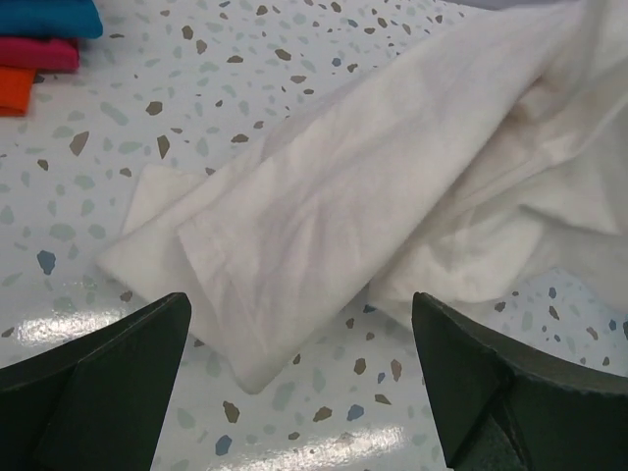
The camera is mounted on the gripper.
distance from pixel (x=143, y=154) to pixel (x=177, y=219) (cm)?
Approx. 9.3 cm
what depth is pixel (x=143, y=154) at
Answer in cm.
Approx. 37.2 cm
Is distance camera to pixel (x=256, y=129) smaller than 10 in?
No
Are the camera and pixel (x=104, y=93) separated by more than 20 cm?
Yes
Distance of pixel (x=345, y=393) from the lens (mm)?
Approx. 358 mm
